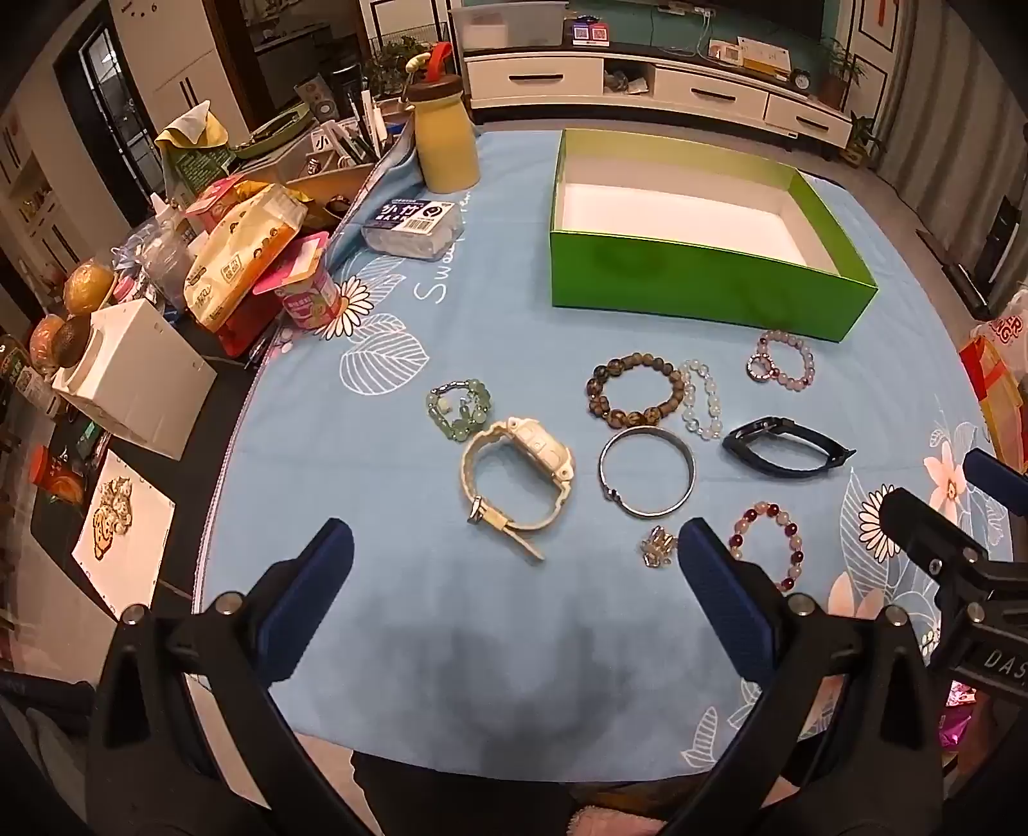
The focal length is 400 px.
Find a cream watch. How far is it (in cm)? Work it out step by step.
Position in the image: (551, 456)
Opposite edges: (494, 528), (537, 420)
Apparent size = sqrt((537 - 494)**2 + (528 - 420)**2) = 116 px
Physical size ~ 6.2 cm
Depth = focal length * physical size / apparent size = 400 * 6.2 / 116 = 21.4 cm
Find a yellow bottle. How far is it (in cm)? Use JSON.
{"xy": [444, 134], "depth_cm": 35.0}
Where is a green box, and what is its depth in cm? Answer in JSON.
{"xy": [658, 224], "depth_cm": 34.9}
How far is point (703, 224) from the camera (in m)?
0.349
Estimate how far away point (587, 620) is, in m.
0.192
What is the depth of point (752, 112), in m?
1.246
